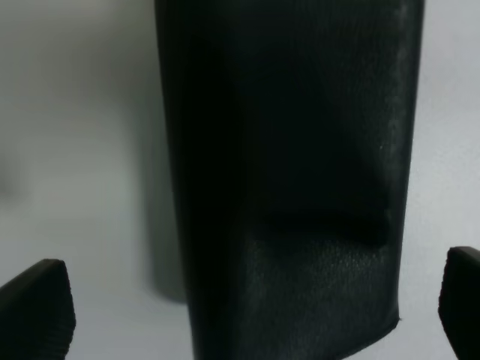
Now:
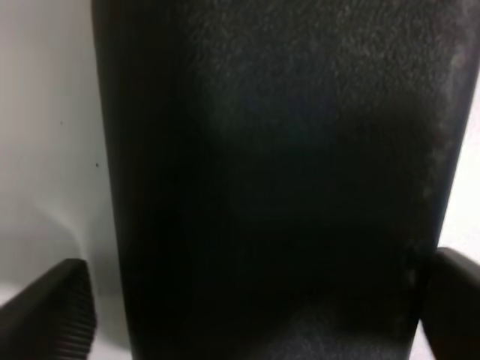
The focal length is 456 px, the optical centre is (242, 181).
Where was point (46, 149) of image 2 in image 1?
[115, 145]
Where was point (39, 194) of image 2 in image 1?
[111, 179]
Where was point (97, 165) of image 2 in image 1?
[150, 155]
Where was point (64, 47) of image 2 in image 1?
[126, 73]
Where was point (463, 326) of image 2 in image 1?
on the gripper
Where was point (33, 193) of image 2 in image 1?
[107, 178]
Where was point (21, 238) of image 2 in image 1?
[98, 213]
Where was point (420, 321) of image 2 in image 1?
on the gripper
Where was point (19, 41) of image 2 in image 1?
[97, 71]
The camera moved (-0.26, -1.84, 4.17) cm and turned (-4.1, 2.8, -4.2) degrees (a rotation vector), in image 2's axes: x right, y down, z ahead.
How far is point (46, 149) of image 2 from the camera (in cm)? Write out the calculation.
Match in image 1: (115, 145)
Lens distortion: small
With the camera's turn undone = (115, 145) rotated by (4.1, -2.8, 4.2) degrees = (94, 101)
Parallax in x = 94 - 46 = 48 px
Pixels from centre = 94 - 242 = -148 px
Depth = (focal length * move right - pixels from centre * move ahead) / parallax = (456 * (-0.26) - (-148) * 4.17) / 48 = (-118.56 - (-617.16)) / 48 = 498.6 / 48 = 10.4 cm
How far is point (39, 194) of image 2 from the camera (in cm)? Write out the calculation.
Match in image 1: (111, 179)
Lens distortion: small
With the camera's turn undone = (111, 179) rotated by (4.1, -2.8, 4.2) degrees = (88, 135)
Parallax in y = 135 - 194 = -59 px
Pixels from centre = 135 - 181 = -46 px
Depth = (focal length * move down - pixels from centre * move ahead) / parallax = (456 * (-1.84) - (-46) * 4.17) / (-59) = (-839.04 - (-191.82)) / (-59) = -647.22 / (-59) = 11.0 cm
